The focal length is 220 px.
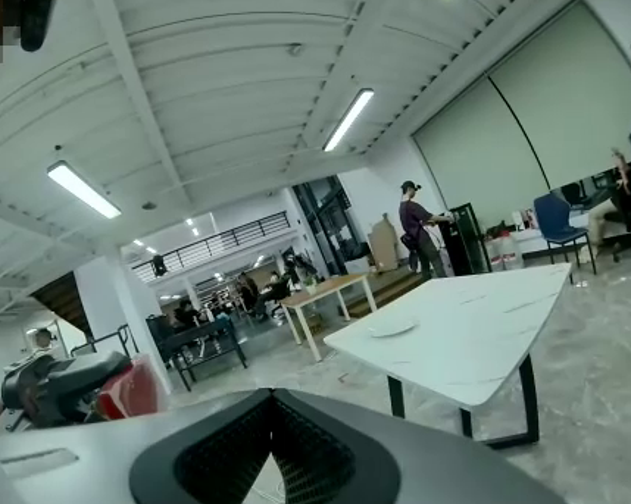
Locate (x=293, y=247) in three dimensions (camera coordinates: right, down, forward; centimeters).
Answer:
(-55.0, -11.8, 560.4)

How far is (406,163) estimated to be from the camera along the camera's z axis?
14.389 feet

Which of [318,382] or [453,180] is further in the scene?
[453,180]

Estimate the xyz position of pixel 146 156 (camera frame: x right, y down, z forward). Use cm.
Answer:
(-191.8, -120.5, 210.2)

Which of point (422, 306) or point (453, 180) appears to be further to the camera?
point (453, 180)

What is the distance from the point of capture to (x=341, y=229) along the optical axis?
19.330 feet

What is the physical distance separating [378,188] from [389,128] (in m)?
1.401

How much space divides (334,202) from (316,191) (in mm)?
532

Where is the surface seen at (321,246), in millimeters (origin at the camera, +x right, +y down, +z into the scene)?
(157, -157, 5859)

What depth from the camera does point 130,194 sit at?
8.176ft

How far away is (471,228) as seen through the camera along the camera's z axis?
3.442 metres

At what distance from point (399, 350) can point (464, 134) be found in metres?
4.216

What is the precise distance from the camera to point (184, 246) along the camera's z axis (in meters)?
4.526

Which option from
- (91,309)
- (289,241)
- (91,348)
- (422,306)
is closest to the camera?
(422,306)

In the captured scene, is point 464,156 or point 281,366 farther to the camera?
point 464,156

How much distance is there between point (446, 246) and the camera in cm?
366.5

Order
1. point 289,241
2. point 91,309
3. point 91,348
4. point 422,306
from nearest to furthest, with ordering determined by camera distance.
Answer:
point 422,306 < point 91,348 < point 91,309 < point 289,241

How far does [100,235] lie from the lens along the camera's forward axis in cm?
284.3

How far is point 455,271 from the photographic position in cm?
359.7

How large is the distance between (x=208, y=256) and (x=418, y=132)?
5.141 metres

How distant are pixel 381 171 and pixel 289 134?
2.587 metres

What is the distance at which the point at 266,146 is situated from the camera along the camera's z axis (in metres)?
3.303

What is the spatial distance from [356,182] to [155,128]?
4970 mm
